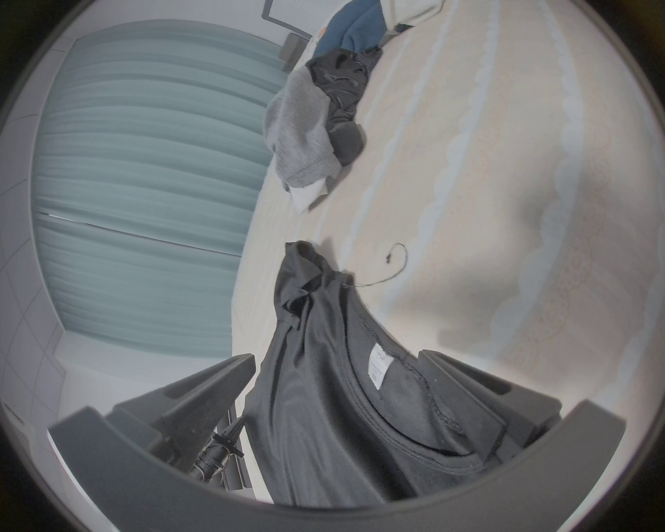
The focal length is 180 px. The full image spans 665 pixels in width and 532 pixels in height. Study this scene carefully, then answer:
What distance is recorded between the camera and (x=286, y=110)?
177 mm

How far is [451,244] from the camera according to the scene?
0.325ft

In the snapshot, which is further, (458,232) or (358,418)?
(358,418)

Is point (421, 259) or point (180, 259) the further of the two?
point (180, 259)

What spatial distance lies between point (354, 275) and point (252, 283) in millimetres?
548

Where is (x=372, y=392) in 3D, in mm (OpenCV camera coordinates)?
(33, 103, 126)

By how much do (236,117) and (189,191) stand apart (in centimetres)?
62.7

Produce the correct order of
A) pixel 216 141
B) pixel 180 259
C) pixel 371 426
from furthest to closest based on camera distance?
pixel 180 259 > pixel 216 141 > pixel 371 426

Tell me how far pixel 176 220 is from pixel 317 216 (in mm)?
1488

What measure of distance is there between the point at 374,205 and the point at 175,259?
1.765 m

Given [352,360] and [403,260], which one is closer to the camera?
[403,260]

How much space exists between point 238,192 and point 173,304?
1325 millimetres

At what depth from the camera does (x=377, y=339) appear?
13.3cm

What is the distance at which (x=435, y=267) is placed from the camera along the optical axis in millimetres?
106

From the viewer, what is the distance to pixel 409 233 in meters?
0.126

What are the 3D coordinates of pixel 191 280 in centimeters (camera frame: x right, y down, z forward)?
(-130.4, 12.1, 140.1)

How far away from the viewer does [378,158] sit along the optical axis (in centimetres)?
16.7

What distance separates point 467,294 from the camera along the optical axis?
87 millimetres

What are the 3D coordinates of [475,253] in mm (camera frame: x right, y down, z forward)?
(82, -8, 86)

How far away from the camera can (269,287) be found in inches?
15.93

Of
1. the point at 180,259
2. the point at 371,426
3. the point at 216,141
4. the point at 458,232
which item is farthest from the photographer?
the point at 180,259

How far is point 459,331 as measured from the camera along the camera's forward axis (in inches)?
3.39

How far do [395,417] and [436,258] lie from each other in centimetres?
11.9
